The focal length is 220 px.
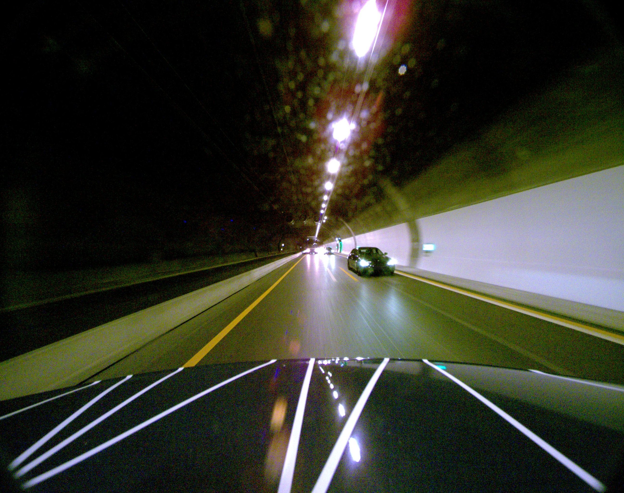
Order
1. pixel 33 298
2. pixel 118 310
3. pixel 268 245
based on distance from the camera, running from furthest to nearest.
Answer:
pixel 268 245, pixel 33 298, pixel 118 310

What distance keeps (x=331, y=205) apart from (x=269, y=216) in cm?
1127

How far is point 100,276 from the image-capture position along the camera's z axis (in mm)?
10359

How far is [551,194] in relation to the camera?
5742mm

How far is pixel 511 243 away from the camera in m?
7.19

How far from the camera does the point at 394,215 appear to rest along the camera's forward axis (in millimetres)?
15828

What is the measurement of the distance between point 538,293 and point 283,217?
3907 cm

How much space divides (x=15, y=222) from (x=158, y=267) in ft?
23.1

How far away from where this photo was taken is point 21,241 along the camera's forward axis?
7.72 m

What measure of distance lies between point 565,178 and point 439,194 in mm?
4769

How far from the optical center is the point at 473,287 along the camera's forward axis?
818cm

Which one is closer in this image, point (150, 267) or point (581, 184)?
point (581, 184)

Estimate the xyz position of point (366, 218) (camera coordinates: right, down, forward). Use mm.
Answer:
(5480, -3159, 22618)

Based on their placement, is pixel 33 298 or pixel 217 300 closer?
pixel 217 300

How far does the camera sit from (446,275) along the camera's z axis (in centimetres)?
1045

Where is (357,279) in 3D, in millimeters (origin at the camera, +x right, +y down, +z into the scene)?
(2195, 1529, 10887)

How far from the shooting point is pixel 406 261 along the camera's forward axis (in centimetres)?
1511

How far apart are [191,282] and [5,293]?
5.63 m

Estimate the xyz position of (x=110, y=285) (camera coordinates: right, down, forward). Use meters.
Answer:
(-9.45, 1.72, 10.20)

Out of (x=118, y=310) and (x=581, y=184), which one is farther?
(x=118, y=310)

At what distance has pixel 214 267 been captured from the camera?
19.2 m

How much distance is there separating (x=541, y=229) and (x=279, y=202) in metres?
26.7

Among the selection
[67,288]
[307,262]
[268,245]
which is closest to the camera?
[67,288]
